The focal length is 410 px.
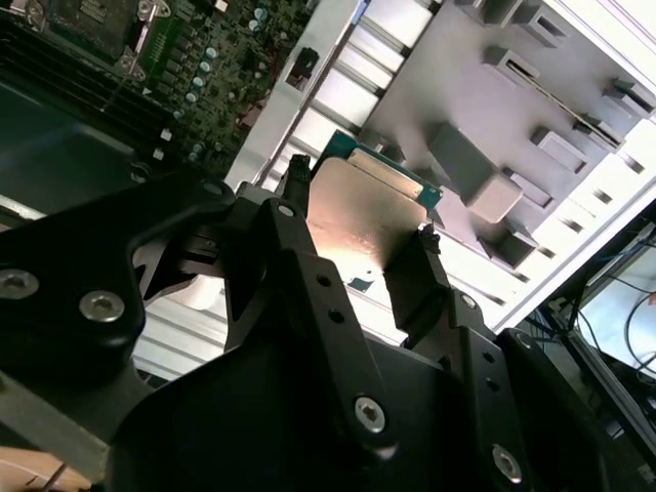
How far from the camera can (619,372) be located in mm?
1631

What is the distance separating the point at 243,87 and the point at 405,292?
269 millimetres

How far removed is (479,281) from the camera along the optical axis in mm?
476

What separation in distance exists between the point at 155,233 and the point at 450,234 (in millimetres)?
391

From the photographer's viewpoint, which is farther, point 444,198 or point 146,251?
point 444,198

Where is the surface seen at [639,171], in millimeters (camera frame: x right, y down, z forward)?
(318, -74, 409)

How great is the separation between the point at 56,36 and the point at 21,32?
1.05 inches

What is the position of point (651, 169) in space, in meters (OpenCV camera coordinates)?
(0.329, -0.075, 0.406)

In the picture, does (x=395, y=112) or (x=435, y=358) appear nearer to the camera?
(x=435, y=358)

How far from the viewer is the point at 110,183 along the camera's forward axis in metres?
0.319

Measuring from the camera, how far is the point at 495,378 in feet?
0.284

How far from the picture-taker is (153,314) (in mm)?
495

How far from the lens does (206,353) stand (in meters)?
0.529

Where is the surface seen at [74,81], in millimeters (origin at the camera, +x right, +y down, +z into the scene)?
(-211, -136, 337)

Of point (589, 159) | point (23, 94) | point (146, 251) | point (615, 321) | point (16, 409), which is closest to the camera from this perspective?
point (16, 409)

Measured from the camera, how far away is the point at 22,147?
0.292m

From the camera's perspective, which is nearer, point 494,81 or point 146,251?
point 146,251

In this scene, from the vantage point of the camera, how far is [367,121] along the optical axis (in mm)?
376

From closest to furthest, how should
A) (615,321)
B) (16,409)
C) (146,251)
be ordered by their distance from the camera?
1. (16,409)
2. (146,251)
3. (615,321)

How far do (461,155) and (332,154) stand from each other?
8.37 inches

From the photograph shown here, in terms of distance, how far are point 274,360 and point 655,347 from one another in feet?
6.344

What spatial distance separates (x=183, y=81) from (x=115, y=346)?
32.9cm

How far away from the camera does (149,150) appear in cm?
36.2
